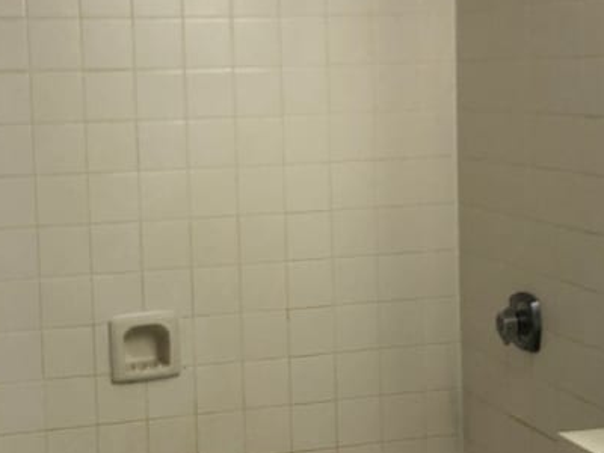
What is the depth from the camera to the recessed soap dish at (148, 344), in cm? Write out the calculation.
Edge pixels: (144, 312), (144, 382)
True size across the view ≈ 14.8 cm
Apparent size = 382 − 312 = 70 px
Focal length ≈ 1190 px
Depth = focal length × true size ÷ apparent size = 1190 × 14.8 ÷ 70 = 251.6 cm
